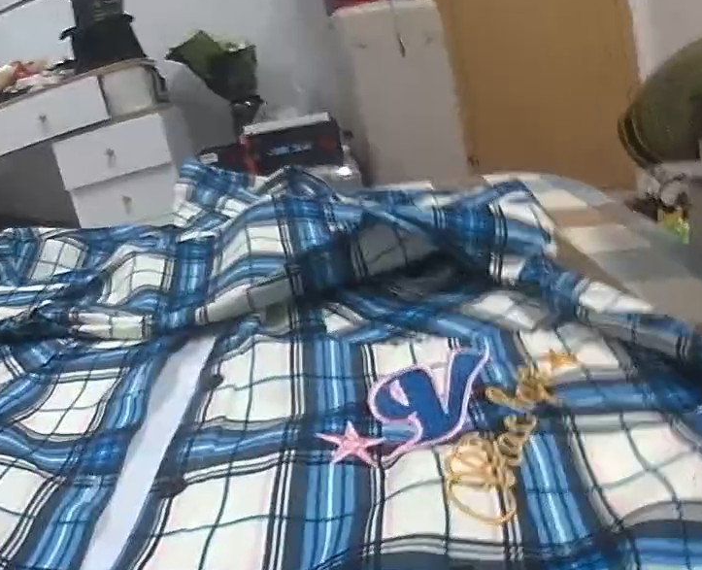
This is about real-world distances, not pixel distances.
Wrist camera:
### distance from pixel 463,25 to pixel 36,14?
Best guess: 4.8 feet.

### please estimate depth for pixel 610,341
I'd estimate 0.9 feet.

### Of pixel 380,21 and pixel 463,25, which is a longer way from the camera?
I'd go with pixel 463,25.

### Pixel 553,147 is how far from the camera?
It's about 7.2 feet away.

### Of pixel 619,86 and pixel 36,14, is the latter farther from the camera? (yes/no)
no

